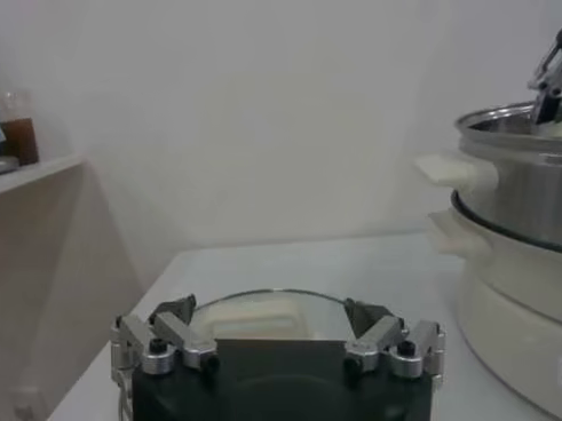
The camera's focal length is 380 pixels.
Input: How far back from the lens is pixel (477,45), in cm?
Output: 57.4 cm.
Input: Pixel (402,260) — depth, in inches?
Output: 22.7 in.
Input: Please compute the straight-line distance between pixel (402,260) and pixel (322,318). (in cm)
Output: 18.4 cm.
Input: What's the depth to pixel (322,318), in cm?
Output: 46.1 cm.
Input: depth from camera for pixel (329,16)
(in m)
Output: 0.578 m.
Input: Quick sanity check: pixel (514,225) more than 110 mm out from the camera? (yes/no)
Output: Yes.
